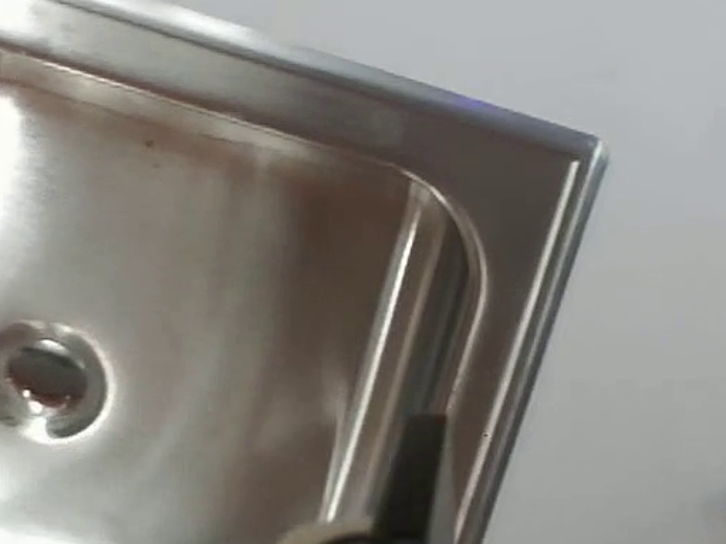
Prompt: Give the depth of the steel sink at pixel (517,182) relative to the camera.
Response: About 40.5 centimeters.

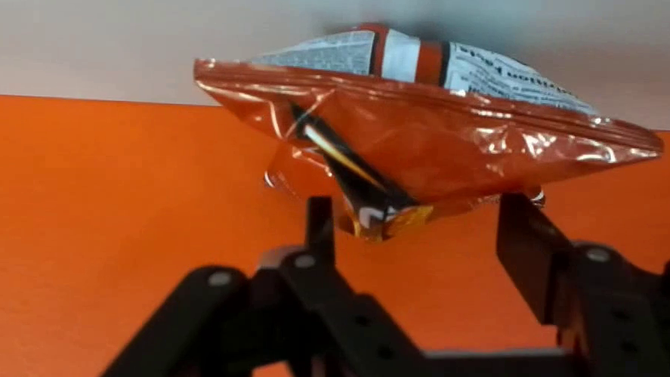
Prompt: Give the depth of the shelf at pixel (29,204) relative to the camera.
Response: About 26.9 centimeters.

